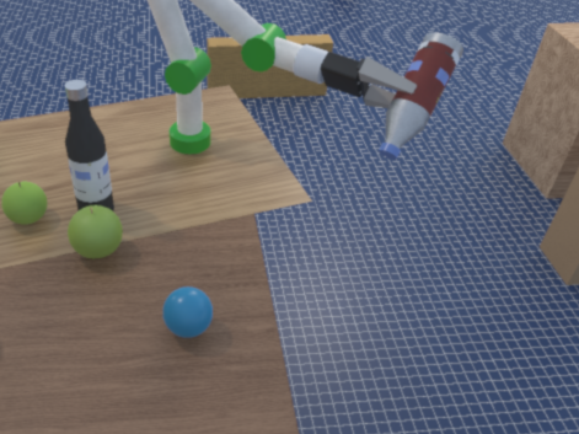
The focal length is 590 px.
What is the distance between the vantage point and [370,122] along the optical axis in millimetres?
2783

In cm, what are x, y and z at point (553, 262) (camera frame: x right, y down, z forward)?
(89.2, 15.5, 213.5)

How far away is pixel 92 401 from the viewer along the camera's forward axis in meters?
0.699

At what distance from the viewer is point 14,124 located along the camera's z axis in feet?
3.731

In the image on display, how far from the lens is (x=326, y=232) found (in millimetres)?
2175

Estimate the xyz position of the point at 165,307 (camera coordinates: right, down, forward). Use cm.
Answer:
(-16.2, 11.8, 75.7)

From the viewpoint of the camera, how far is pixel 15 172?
102.1 cm

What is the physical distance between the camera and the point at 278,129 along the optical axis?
2678 mm

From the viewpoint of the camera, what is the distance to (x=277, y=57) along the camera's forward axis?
997mm

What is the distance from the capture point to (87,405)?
27.33 inches

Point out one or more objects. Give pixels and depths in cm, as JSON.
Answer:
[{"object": "ball", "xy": [187, 311], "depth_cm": 74.4}, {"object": "bottle", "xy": [86, 151], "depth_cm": 85.7}]

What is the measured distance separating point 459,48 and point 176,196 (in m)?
0.506
